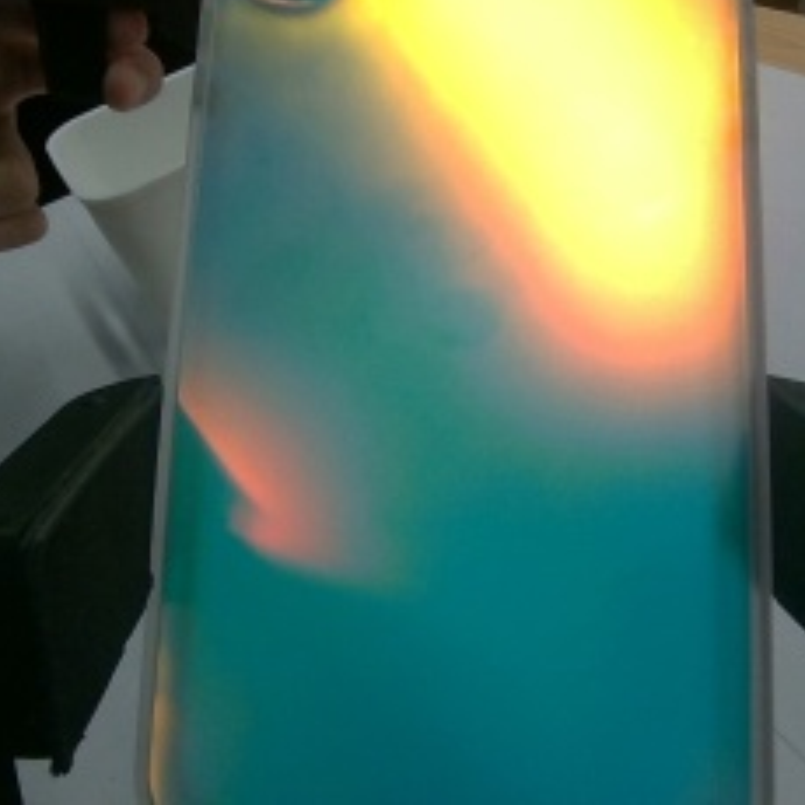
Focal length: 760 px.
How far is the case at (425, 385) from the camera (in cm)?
8.0
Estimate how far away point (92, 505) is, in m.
0.07
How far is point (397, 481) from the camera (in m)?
0.08
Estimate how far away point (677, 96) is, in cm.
8.2
